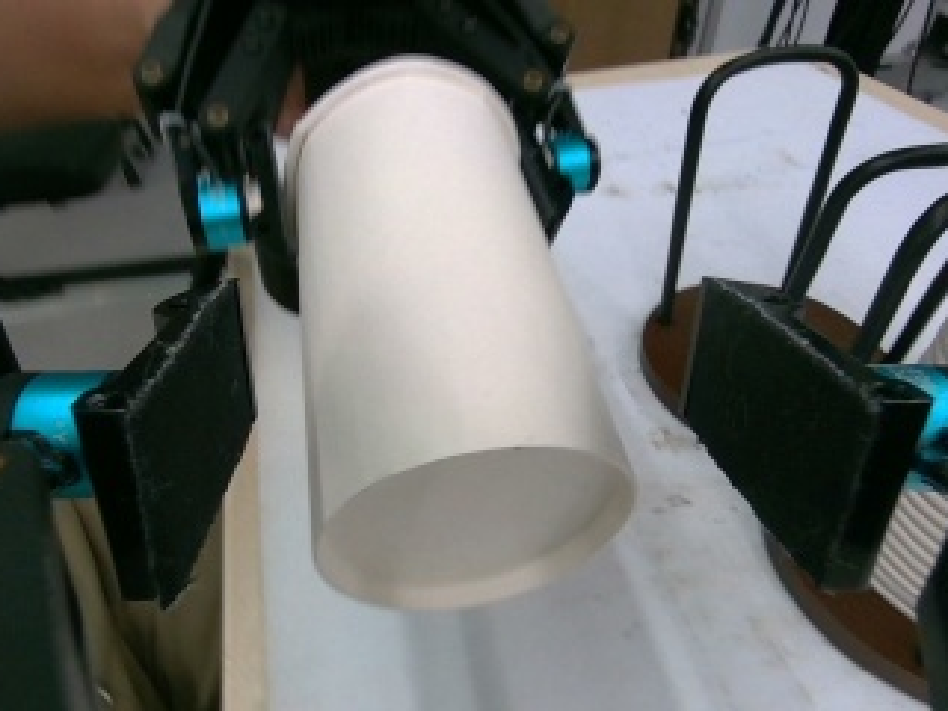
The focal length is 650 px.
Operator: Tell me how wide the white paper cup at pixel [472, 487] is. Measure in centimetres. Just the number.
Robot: 4.6
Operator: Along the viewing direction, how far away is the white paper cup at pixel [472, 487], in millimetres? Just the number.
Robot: 95
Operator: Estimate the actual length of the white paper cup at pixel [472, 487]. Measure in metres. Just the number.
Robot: 0.109
